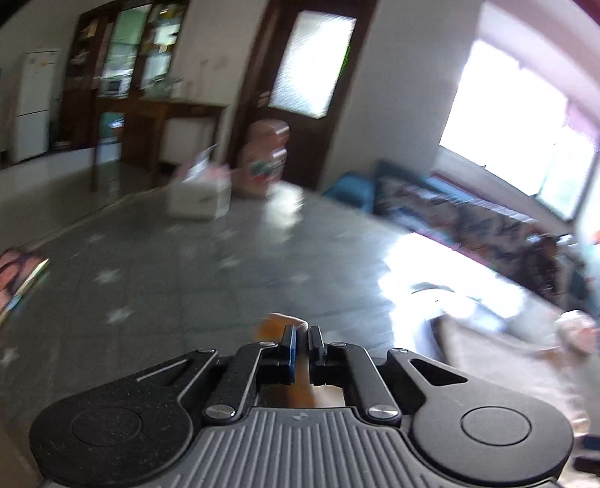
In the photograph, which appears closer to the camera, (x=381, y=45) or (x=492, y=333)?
(x=492, y=333)

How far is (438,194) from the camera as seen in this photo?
5.654 ft

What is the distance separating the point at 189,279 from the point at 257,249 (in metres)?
0.117

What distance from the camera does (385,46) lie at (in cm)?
150.6

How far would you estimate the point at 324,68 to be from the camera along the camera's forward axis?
1.955 meters

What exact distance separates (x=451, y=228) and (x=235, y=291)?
5.990ft

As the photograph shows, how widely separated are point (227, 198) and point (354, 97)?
68.65 inches

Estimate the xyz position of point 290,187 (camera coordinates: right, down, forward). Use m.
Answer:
(-0.028, -0.185, 0.660)

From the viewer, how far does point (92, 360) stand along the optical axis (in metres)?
0.164

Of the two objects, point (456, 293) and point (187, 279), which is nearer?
point (187, 279)

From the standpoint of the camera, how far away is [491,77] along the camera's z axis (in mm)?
1808

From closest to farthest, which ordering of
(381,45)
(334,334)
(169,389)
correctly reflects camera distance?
(169,389) < (334,334) < (381,45)

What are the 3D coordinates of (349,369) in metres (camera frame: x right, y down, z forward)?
(0.016, 0.035, 0.088)

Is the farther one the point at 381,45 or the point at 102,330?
the point at 381,45

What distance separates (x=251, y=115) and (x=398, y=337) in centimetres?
237.1

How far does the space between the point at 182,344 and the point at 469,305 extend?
1.464 ft

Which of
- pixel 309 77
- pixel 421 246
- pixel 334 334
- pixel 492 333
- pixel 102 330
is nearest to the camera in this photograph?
pixel 102 330

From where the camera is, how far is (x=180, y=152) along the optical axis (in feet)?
7.025

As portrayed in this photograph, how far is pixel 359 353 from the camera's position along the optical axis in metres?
0.101

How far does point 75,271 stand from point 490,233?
2127 mm

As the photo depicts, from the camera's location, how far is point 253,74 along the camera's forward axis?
6.170 feet

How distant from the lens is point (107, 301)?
0.218m

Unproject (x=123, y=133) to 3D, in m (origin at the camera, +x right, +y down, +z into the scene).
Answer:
(-1.837, -1.338, 2.202)
